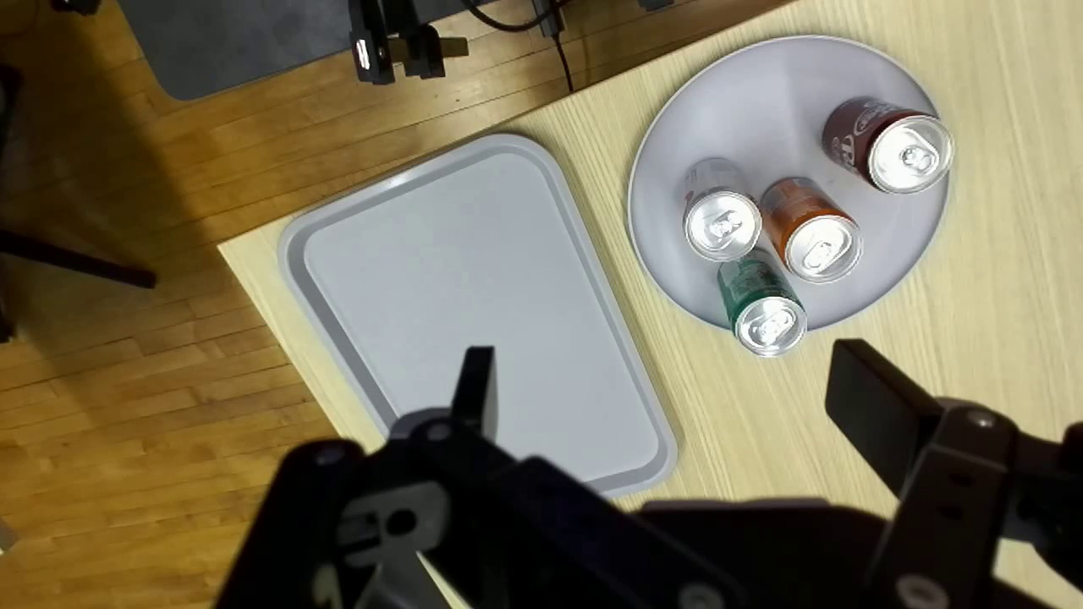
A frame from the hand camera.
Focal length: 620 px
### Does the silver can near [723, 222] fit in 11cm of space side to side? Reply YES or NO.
YES

